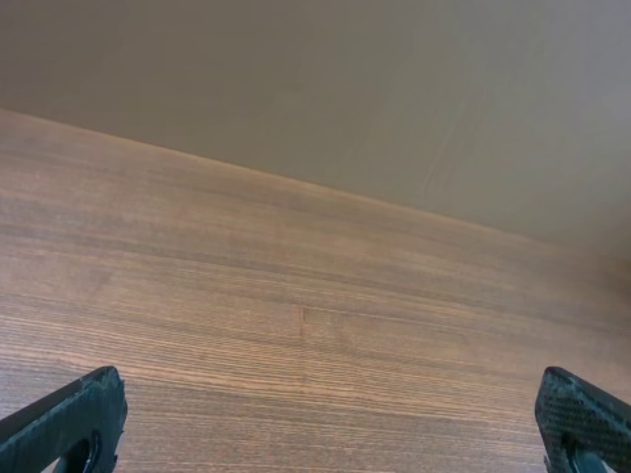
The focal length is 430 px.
**What's the depth of the point at <99, 434> in this frame? Say it as you would aloud.**
Nine centimetres

**The point at <142, 271> is further than the point at <604, 432> by how much? Say it as you would aloud.**
Thirty centimetres

**How far back from the lens is the point at <305, 193>? Say it as you would aloud.**
Sixty centimetres

**Looking at this photo, is the point at <25, 329> or the point at <258, 157> farther from where the picture was taken?**
The point at <258, 157>

